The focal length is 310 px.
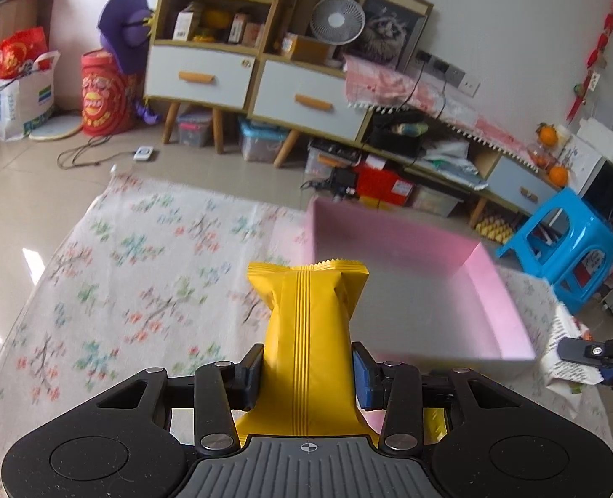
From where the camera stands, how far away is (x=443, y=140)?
106.9 centimetres

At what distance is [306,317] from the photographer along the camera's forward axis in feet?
0.43

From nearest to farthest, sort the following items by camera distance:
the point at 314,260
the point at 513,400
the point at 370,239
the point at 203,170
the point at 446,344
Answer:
the point at 513,400 < the point at 314,260 < the point at 446,344 < the point at 370,239 < the point at 203,170

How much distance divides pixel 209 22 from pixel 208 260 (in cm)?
101.7

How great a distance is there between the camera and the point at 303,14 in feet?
2.77

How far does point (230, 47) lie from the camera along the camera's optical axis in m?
0.82

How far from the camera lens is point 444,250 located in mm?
406

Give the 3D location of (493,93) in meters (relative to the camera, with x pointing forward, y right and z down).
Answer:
(1.084, 0.814, -0.705)

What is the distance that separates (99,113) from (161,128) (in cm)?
28.1

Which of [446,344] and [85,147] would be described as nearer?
[446,344]

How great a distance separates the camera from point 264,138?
106.4 cm

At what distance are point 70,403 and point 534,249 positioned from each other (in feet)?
5.32

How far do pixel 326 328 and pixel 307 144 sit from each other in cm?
108.5

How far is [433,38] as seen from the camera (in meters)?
0.97

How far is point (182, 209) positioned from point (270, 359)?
0.27m

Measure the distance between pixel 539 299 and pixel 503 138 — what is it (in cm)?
83.5

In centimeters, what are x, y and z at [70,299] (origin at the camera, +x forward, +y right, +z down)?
(21.9, -21.1, 4.0)

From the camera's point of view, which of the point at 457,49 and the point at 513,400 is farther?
the point at 457,49

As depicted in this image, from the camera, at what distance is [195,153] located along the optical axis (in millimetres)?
1067

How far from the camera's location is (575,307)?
36.44 inches

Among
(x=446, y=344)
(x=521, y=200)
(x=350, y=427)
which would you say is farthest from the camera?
(x=521, y=200)

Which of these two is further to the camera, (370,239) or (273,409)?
(370,239)

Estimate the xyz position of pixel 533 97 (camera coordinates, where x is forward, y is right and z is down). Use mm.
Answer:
(1042, 1034, -730)
